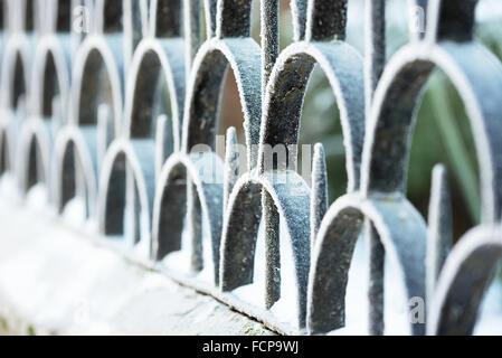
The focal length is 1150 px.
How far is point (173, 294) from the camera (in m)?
1.261
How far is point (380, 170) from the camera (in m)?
0.934
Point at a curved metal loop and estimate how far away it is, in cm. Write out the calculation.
Location: (248, 226)
Edges: (266, 172), (272, 323)
Apparent size = √((272 - 266)² + (323 - 172)²) = 151 px
True size ≈ 14.6 cm
Depth = focal length · true size / apparent size = 1150 · 14.6 / 151 = 111.2 cm
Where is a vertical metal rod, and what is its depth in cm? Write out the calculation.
Location: (438, 228)
Edges: (428, 304), (443, 166)
Apparent size = √((443 - 428)² + (304 - 166)²) = 139 px
True size ≈ 10.5 cm
Depth = focal length · true size / apparent size = 1150 · 10.5 / 139 = 86.9 cm
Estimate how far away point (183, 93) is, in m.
1.253
